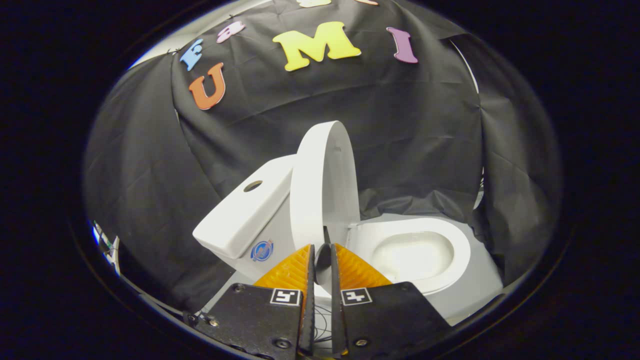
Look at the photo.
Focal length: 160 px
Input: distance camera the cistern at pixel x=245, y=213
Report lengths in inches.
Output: Looks like 10 in.
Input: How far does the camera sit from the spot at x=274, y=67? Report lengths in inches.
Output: The spot at x=274, y=67 sits about 24 in away.
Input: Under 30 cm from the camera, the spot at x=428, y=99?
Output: no
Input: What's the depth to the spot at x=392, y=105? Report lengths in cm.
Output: Its depth is about 71 cm.
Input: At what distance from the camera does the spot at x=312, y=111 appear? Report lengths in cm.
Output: It's 78 cm away.
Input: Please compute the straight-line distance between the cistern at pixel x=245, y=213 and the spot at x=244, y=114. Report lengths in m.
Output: The distance is about 0.83 m.
